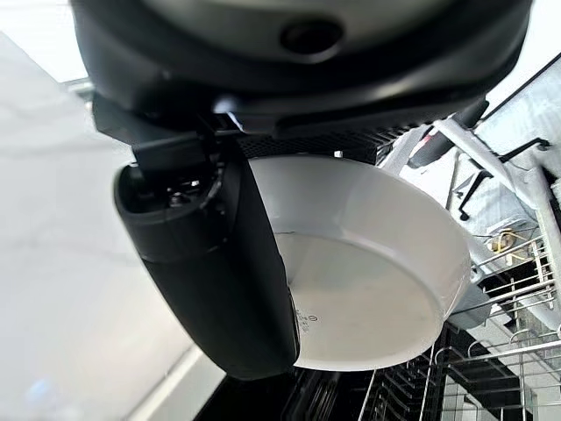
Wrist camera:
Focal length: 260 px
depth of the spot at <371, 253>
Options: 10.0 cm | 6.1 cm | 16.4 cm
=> 10.0 cm
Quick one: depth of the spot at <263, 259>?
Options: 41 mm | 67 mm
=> 67 mm
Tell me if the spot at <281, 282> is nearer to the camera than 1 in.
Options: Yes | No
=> No
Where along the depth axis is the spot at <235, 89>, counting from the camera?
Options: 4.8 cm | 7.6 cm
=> 4.8 cm
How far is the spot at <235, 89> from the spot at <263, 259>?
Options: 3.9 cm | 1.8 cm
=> 3.9 cm
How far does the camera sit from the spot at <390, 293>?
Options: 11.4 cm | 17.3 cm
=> 11.4 cm
